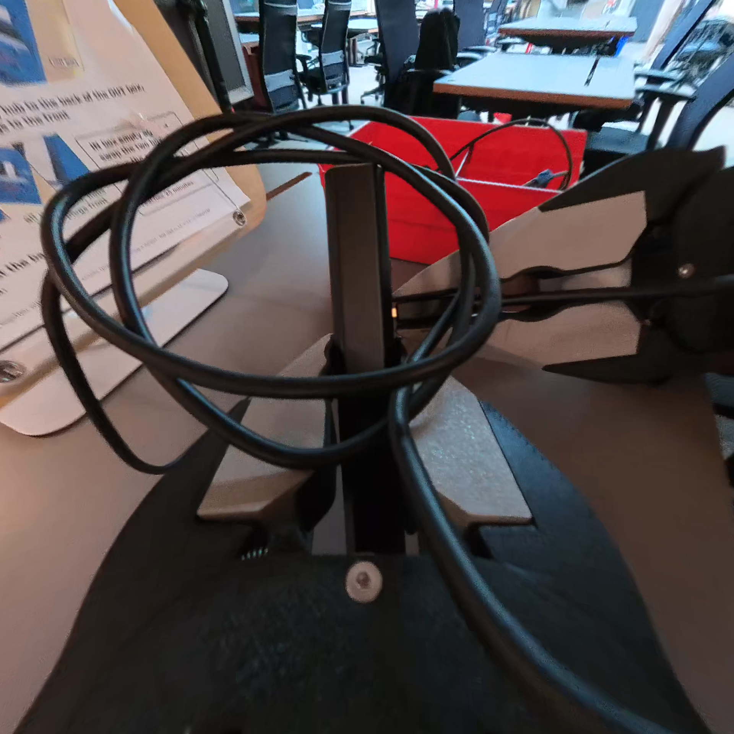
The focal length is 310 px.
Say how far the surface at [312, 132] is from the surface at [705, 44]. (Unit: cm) 621.7 centimetres
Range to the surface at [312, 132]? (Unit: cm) 10.7 centimetres
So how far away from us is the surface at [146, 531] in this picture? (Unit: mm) 60 millimetres
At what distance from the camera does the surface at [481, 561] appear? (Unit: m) 0.053 metres
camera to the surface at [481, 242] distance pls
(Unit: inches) 3.5 inches
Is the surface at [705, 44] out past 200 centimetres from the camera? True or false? true
